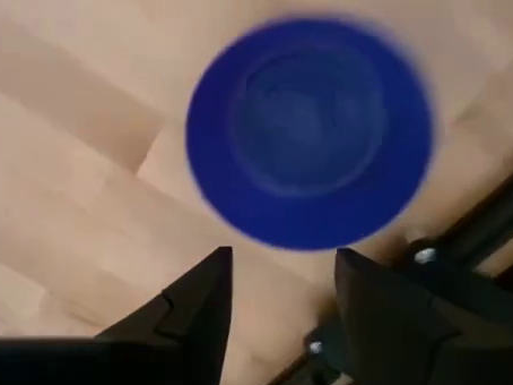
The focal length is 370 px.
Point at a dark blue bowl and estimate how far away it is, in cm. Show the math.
Position in the image: (309, 114)
Edges: (187, 133), (431, 133)
Size in the image = 431 - 187 = 244 px
Actual size ≈ 14.0 cm
Distance from the camera = focal length * actual size / size in the image = 370 * 14.0 / 244 = 21.2 cm
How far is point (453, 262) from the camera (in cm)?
23.1
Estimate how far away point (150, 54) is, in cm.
20.1
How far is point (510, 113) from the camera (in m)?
0.199
